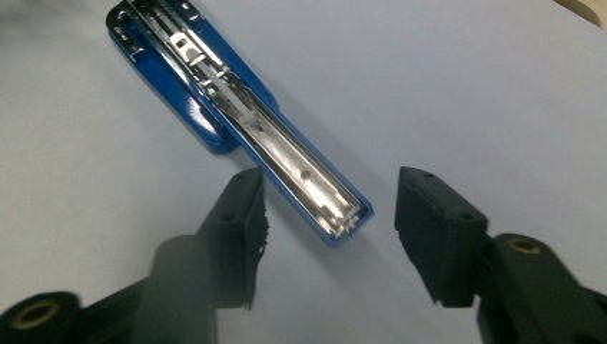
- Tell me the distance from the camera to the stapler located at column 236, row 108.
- 0.153 m
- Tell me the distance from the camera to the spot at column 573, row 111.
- 0.181 m
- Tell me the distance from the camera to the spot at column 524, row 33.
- 0.203 m
